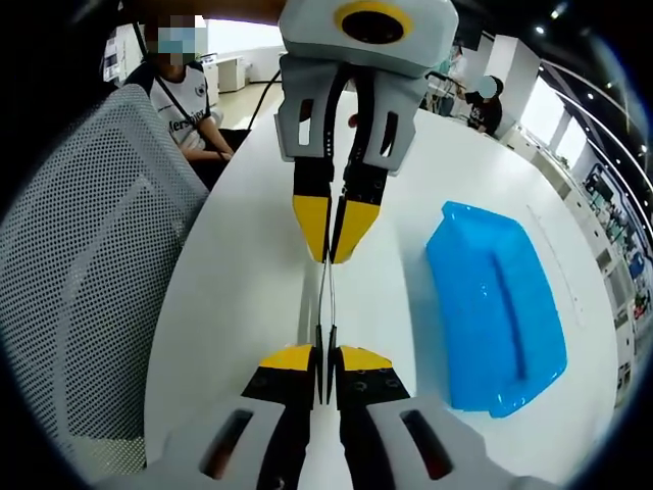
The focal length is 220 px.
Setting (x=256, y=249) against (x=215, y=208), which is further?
(x=215, y=208)

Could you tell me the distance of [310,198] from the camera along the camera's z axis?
11.8 centimetres

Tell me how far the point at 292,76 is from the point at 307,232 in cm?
9.3

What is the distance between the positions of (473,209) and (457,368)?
0.437ft

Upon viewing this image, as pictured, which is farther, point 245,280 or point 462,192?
point 462,192

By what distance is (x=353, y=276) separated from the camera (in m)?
0.168

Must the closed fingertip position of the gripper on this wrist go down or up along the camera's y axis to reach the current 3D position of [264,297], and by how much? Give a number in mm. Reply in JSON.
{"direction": "up", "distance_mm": 27}

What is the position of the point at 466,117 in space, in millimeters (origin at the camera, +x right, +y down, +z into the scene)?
(1378, -1315, 1530)

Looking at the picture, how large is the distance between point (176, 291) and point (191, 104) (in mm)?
707

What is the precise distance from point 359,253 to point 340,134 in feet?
0.782

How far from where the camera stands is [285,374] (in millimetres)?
76

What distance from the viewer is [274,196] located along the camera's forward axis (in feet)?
0.692

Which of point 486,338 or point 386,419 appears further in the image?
point 486,338

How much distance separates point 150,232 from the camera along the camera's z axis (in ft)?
0.492

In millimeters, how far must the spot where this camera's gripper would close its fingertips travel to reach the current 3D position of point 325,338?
12

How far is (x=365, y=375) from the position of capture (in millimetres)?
76

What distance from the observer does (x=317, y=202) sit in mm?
119

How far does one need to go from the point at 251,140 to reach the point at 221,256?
0.210 metres

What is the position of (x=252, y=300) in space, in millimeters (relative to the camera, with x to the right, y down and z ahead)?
(-55, 36, 145)

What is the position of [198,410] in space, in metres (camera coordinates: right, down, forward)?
(-0.084, 0.104, 0.091)

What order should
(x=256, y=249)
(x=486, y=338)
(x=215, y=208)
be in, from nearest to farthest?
(x=486, y=338), (x=256, y=249), (x=215, y=208)

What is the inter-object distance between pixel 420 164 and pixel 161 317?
37.2 cm

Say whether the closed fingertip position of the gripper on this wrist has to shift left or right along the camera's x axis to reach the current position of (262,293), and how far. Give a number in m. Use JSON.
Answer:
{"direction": "left", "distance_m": 0.052}

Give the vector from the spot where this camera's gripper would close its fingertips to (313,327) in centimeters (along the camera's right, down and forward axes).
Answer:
(-1.4, -0.9, 1.5)

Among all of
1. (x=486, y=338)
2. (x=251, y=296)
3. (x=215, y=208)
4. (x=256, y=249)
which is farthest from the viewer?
(x=215, y=208)

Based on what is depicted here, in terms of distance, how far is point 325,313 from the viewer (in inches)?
5.79

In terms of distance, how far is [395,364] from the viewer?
130 millimetres
